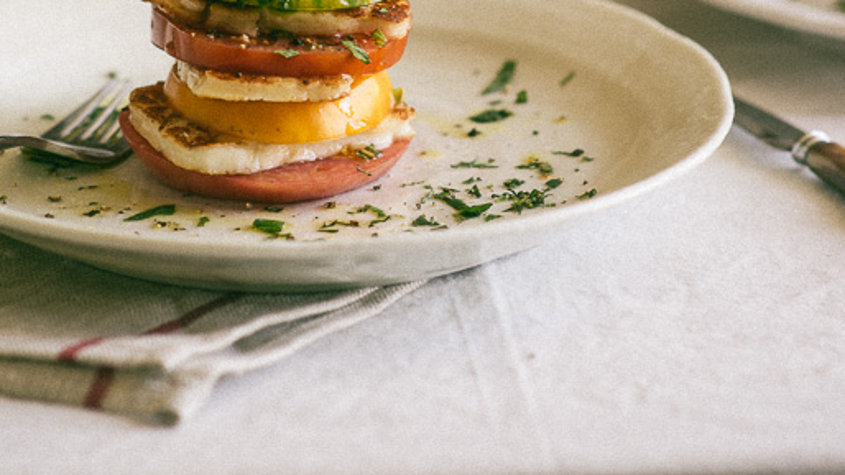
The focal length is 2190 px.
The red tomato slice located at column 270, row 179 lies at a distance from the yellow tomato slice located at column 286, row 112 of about 20 millimetres.
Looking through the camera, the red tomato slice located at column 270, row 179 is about 611 millimetres away.
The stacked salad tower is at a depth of 614 millimetres.
